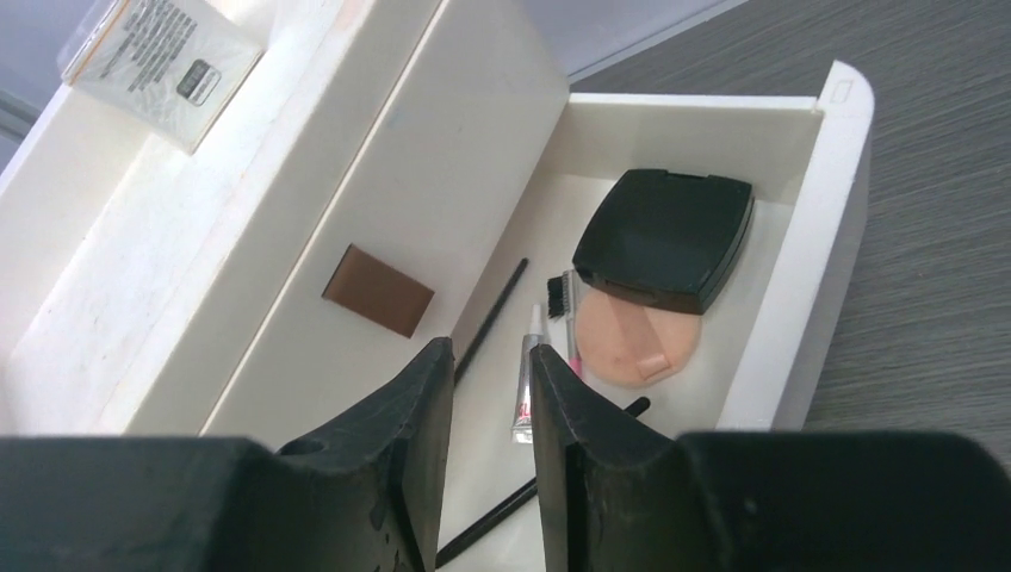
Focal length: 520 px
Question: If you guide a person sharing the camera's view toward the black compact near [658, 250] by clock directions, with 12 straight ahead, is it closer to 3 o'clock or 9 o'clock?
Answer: 3 o'clock.

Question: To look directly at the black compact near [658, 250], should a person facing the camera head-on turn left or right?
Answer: Left.

